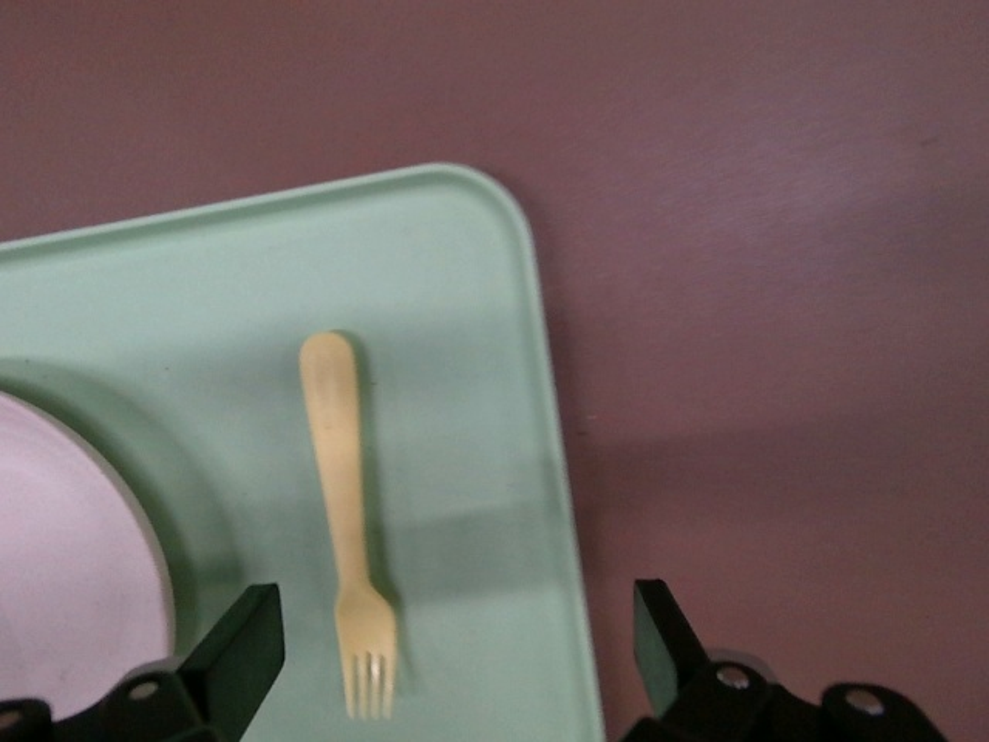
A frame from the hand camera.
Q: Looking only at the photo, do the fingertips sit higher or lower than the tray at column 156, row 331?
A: Lower
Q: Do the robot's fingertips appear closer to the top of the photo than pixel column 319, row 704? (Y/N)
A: Y
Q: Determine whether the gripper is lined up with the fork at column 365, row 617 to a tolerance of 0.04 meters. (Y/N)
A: N
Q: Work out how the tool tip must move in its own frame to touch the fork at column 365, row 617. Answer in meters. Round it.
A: 0.04 meters left, 0.05 meters down, 0.08 meters forward
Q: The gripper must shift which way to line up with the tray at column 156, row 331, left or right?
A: Left
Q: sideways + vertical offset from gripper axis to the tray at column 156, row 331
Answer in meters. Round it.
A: 0.13 meters left, 0.07 meters up
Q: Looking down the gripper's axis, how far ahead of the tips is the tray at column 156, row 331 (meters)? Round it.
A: 0.09 meters
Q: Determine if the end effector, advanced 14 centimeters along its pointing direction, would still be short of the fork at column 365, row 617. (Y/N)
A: N
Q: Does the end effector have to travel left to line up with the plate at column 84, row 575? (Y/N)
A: Y
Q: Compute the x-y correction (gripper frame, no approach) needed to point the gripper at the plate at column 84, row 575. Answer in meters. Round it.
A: 0.17 meters left, 0.04 meters down
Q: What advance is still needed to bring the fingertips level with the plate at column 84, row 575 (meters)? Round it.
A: 0.09 meters
